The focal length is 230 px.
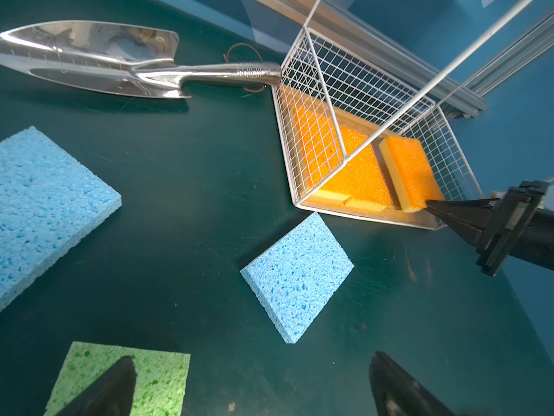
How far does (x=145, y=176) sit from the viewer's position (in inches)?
7.77

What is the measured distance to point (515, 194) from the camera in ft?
0.888

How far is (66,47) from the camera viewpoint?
18.8cm

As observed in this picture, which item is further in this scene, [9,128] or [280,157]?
[280,157]

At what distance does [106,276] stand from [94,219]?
0.039 meters

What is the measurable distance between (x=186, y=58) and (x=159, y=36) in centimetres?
5.0

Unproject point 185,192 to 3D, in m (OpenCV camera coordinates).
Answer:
(-0.087, -0.013, 0.212)

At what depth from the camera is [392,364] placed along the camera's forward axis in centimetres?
8.4

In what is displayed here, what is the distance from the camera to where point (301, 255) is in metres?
0.233

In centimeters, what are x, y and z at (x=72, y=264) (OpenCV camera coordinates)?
(-14.1, 3.6, 14.4)

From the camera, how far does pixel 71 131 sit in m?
0.180

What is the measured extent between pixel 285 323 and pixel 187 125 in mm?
208

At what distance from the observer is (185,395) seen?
0.148 m

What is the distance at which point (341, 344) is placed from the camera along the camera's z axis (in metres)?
0.233

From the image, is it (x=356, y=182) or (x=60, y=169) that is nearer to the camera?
(x=60, y=169)

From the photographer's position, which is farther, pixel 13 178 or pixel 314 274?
pixel 314 274

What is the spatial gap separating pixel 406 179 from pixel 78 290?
391 mm
